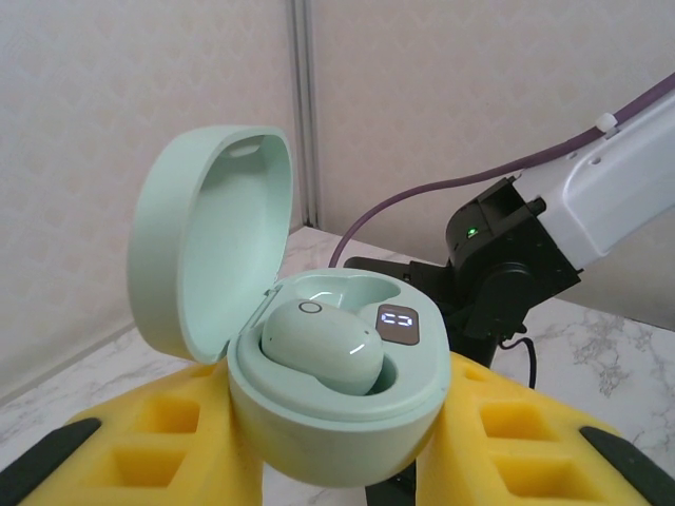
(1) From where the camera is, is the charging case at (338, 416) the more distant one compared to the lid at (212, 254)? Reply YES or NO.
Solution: NO
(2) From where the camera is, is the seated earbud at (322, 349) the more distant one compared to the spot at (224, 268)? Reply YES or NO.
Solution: NO
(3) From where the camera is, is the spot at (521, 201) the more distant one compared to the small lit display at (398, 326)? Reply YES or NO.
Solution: YES
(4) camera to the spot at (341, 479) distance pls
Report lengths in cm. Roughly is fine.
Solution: approx. 6 cm
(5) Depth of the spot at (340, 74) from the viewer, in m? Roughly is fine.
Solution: approx. 0.79 m
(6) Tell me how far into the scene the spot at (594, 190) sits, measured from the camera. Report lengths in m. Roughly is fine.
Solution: approx. 0.23 m
